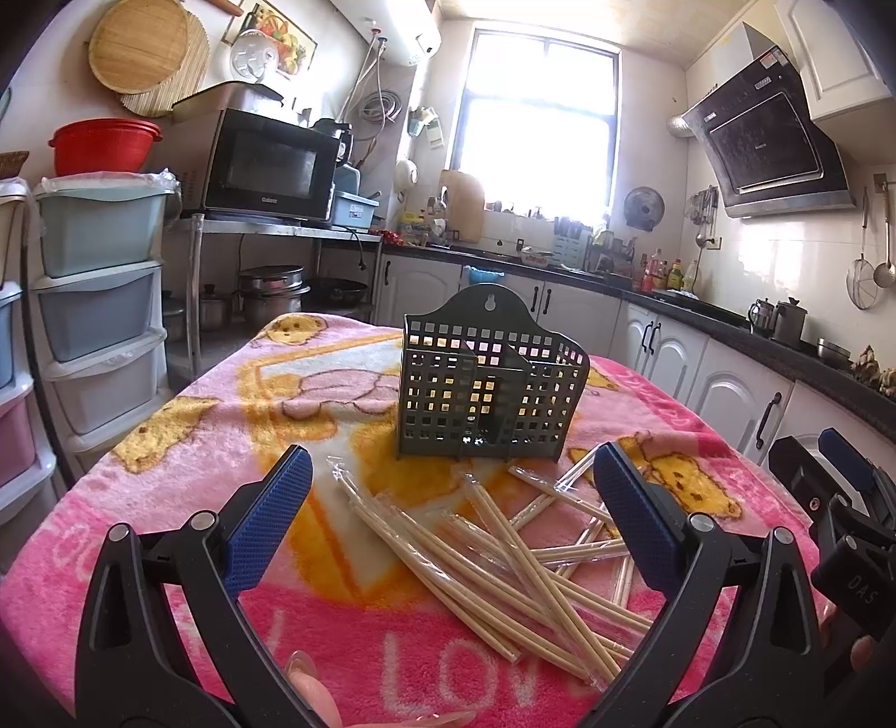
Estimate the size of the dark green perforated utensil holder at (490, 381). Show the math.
True size ~ 17.3 cm
Edges: (489, 456), (498, 285)
Size in the image = sqrt((498 - 489)**2 + (456 - 285)**2) = 171 px
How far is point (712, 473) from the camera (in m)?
0.33
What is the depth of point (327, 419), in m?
0.35
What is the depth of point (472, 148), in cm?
206.4
